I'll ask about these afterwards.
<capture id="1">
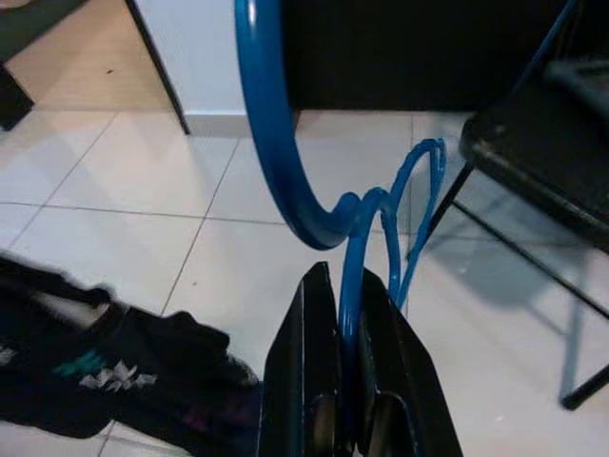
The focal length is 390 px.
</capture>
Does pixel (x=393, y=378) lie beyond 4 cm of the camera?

yes

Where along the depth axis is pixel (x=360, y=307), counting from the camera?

I'd say 7.9 cm.

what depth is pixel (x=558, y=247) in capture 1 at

The depth is 81.0 cm.

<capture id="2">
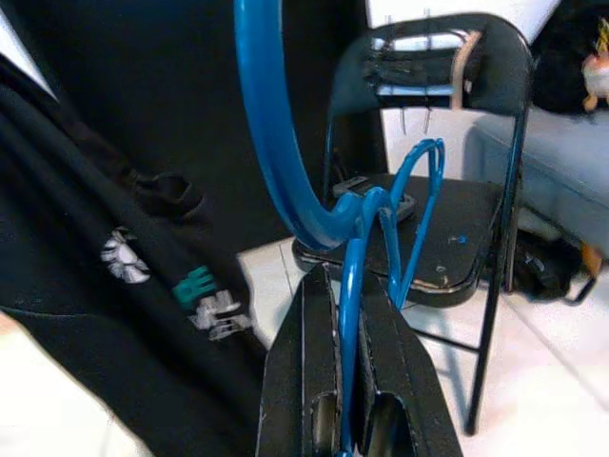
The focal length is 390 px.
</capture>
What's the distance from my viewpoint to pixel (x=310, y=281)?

9.3 cm.

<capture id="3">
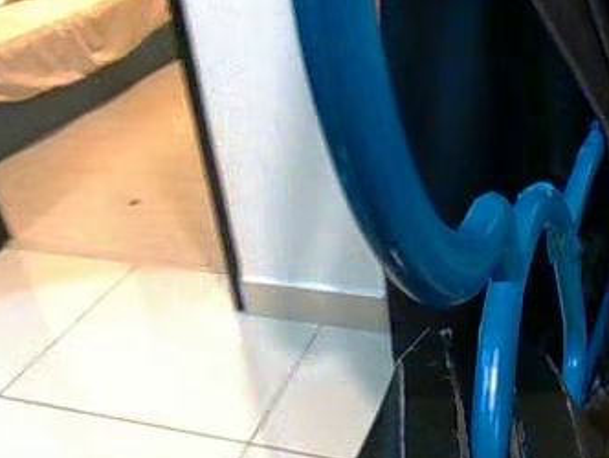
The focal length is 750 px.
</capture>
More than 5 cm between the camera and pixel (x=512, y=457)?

yes

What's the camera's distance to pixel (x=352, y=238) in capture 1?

The depth is 8.2 cm.

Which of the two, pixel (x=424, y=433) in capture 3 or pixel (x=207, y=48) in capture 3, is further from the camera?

I'd go with pixel (x=207, y=48) in capture 3.

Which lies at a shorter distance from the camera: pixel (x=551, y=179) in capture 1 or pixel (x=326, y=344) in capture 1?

Pixel (x=326, y=344) in capture 1, I think.

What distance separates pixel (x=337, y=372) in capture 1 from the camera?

Pixel (x=337, y=372) in capture 1 sits about 6.5 cm away.

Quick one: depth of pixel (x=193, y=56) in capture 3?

Somewhere near 126.1 cm.

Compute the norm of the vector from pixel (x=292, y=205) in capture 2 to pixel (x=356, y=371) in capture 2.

About 3.6 cm, straight-line.

